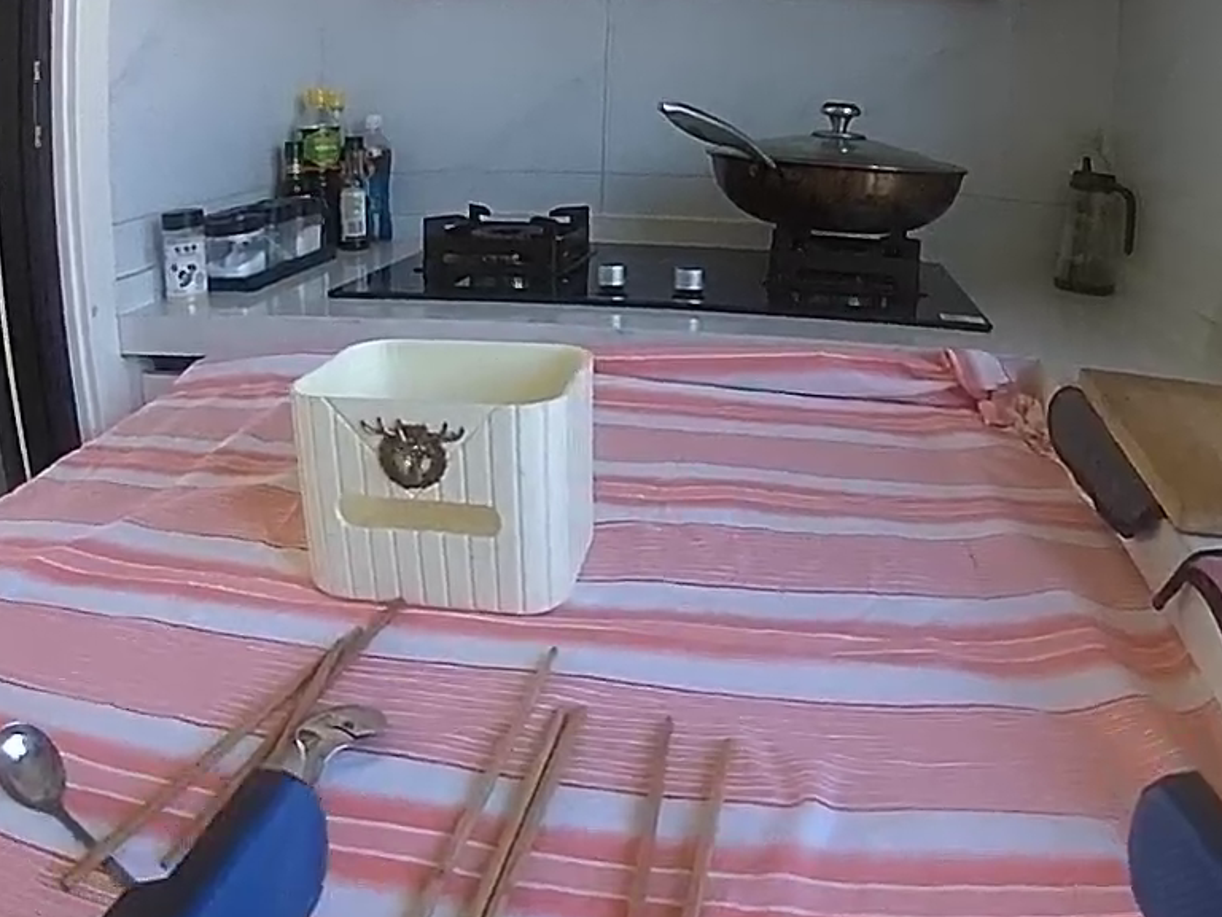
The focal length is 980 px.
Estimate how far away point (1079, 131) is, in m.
1.357
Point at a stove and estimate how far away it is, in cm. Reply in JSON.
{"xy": [479, 257], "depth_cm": 117.8}
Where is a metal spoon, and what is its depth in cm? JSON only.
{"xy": [27, 766], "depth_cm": 34.1}
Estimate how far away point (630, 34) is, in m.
1.374
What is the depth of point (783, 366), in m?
0.914
